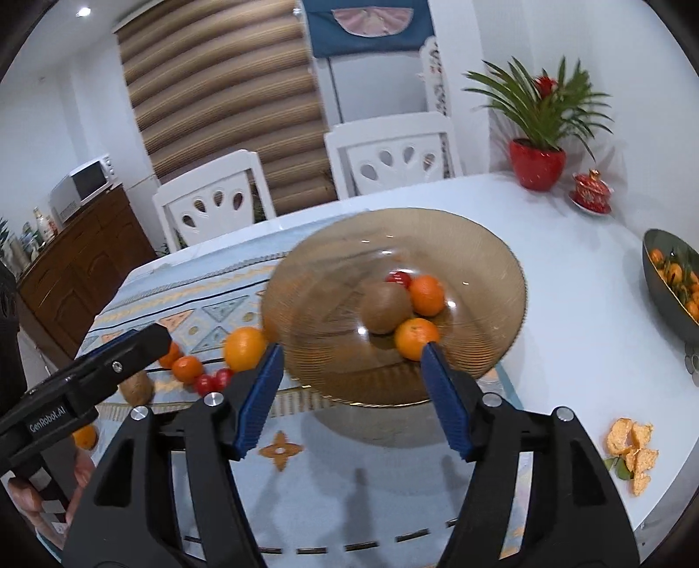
sensor-to-red potted plant distance: 14 inches
the kiwi located at (384, 306) width: 2 inches
